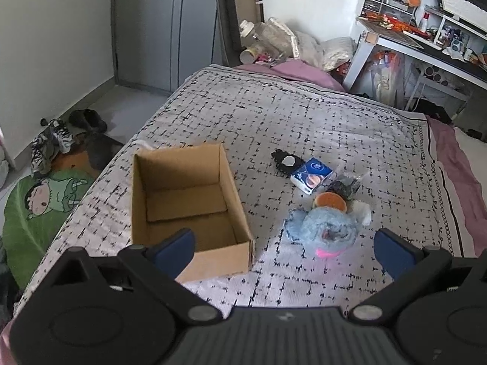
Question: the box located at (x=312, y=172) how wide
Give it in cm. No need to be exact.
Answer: 5 cm.

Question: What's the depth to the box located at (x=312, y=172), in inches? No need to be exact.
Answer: 22 in.

